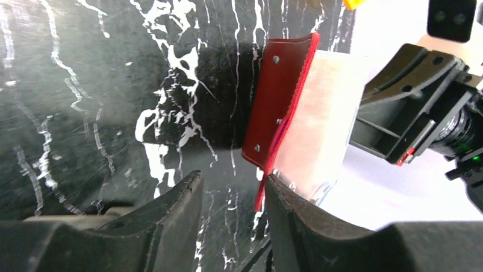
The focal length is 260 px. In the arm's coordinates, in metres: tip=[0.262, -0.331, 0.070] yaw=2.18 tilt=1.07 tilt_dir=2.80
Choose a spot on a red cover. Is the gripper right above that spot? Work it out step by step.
Red cover: pixel (288, 56)
Where the gripper would land: (164, 157)
Gap right in the image ≈ 0.072 m
Gap up in the image ≈ 0.066 m
Image right, in the arm's axes = (cos(yaw), sin(yaw)) = (cos(2.18), sin(2.18)) = (-0.572, 0.820)
Image up, in the arm's axes = (-sin(yaw), cos(yaw)) = (-0.820, -0.572)
Move = gap right * image right + gap up * image up = 0.072 * (-0.572, 0.820) + 0.066 * (-0.820, -0.572) = (-0.095, 0.021) m
Target = tip + move = (0.262, -0.331) + (-0.095, 0.021) = (0.167, -0.310) m
Length of the move = sqrt((-0.095)^2 + 0.021^2) = 0.097 m
Lined up (within 0.02 m)? 0.097 >= 0.02, so no
